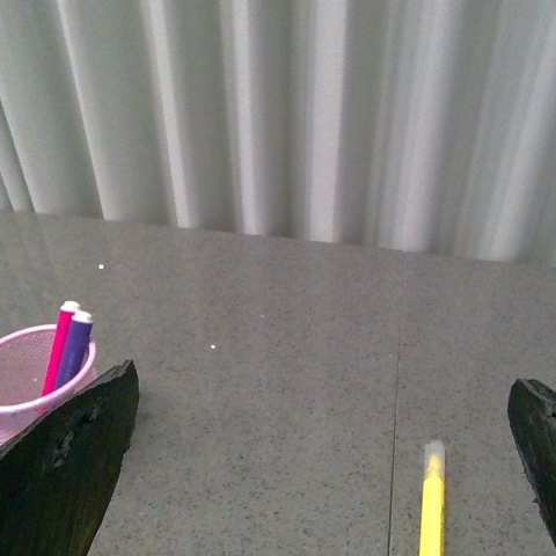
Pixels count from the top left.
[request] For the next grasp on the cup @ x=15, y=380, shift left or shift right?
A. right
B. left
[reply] B
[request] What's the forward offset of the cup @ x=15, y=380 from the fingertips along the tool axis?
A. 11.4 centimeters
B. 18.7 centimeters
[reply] B
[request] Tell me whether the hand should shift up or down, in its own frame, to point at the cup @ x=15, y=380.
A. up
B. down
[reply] B
